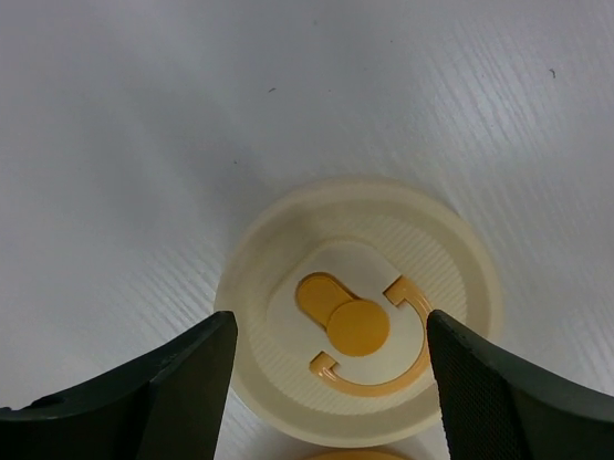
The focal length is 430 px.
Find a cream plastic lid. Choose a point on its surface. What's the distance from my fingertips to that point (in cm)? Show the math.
Where the fingertips would meet: pixel (328, 321), depth ≈ 14.9 cm
Cream plastic lid: pixel (394, 254), depth ≈ 16.6 cm
Ahead = object depth - fingertip depth = 16.6 - 14.9 = 1.7 cm
Right of the fingertips ≈ 2.6 cm
Down from the fingertips ≈ -2.3 cm
Total distance = √(ahead² + right² + down²) = √(1.7² + 2.6² + (-2.3)²) = 3.9 cm
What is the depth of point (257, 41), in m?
0.153
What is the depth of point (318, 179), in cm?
16.9
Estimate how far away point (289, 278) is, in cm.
16.5
